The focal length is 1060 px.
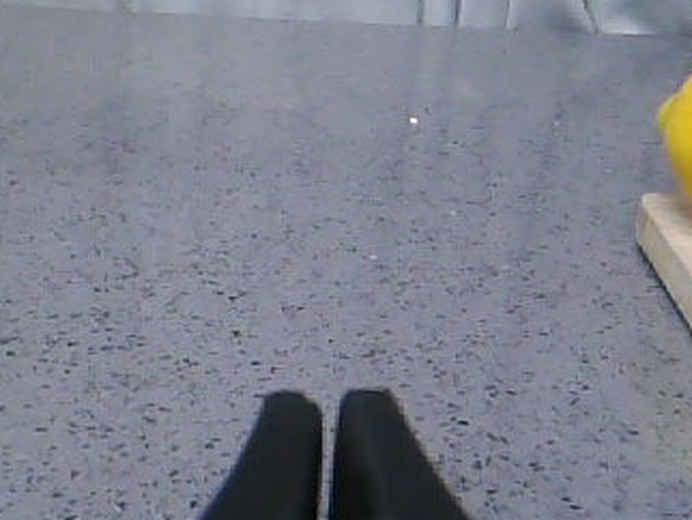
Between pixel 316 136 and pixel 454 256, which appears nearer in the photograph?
pixel 454 256

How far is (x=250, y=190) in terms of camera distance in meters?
0.430

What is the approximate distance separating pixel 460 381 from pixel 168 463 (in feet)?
0.292

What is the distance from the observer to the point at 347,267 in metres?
0.372

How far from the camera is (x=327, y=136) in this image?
1.616 ft

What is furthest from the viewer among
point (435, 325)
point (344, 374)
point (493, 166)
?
point (493, 166)

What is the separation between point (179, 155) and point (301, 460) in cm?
37.7

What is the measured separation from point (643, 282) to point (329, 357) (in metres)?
0.123

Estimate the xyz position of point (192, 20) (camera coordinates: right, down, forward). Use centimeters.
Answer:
(-10.0, -15.6, 68.0)

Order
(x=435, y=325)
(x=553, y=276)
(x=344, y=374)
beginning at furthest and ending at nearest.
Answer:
(x=553, y=276)
(x=435, y=325)
(x=344, y=374)

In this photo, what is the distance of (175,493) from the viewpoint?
26.0cm

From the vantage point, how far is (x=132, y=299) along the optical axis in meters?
0.344

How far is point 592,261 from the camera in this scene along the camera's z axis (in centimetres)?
38.6

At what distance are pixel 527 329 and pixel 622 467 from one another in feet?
0.227

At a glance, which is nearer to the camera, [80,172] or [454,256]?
[454,256]

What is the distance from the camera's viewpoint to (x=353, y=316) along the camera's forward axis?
0.341 metres

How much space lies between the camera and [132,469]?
26.8 cm

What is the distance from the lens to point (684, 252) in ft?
1.155

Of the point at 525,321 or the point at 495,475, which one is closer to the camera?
the point at 495,475

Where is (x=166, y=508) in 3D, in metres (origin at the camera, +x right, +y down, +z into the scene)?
(-0.042, 0.058, 0.256)

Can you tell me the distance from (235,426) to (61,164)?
203 mm

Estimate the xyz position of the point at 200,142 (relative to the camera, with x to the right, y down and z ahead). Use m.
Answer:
(-0.066, -0.053, 0.478)

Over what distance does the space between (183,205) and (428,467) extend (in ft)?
1.082
